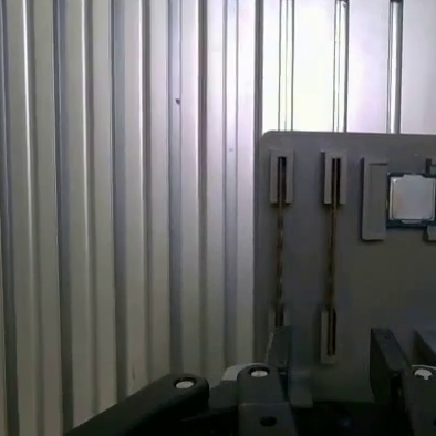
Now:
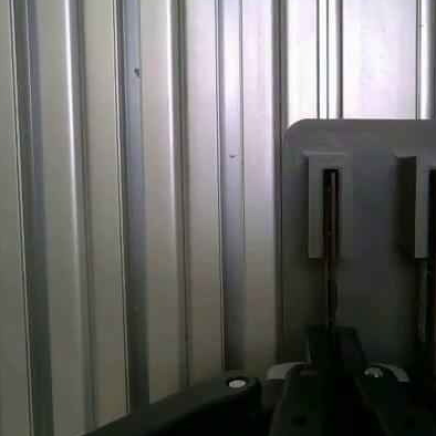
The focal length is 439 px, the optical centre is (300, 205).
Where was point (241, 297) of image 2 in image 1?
[234, 228]
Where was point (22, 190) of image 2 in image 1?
[112, 166]
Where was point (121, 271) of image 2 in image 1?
[167, 213]
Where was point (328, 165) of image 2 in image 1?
[280, 155]
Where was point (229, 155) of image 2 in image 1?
[229, 149]
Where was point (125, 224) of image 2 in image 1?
[170, 186]
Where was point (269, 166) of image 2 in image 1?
[251, 156]
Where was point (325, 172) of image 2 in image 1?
[279, 158]
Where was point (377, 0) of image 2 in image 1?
[312, 66]
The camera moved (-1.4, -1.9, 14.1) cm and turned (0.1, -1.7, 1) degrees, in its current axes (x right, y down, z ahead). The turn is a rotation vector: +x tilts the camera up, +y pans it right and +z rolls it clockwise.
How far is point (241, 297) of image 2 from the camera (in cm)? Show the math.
Match in image 1: (234, 228)
Lens distortion: small
With the camera's turn undone = (234, 228) rotated by (-0.1, 1.7, -1) degrees = (248, 230)
Disparity in y = 230 − 297 = -67 px
Pixels from centre = 230 − 205 = 25 px
Depth = (focal length × move down − pixels from centre × move ahead) / disparity = (439 × (-1.9) − 25 × 14.1) / (-67) = (-834.1 − 352.5) / (-67) = -1186.6 / (-67) = 17.7 cm
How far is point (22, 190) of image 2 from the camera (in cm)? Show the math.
Match in image 1: (112, 166)
Lens distortion: small
With the camera's turn undone = (112, 166) rotated by (-0.1, 1.7, -1) degrees = (127, 170)
Disparity in x = 127 − 22 = 105 px
Pixels from centre = 127 − 300 = -173 px
Depth = (focal length × move right − pixels from centre × move ahead) / disparity = (439 × (-1.4) − (-173) × 14.1) / 105 = (-614.6 − (-2439.3)) / 105 = 1824.7 / 105 = 17.4 cm
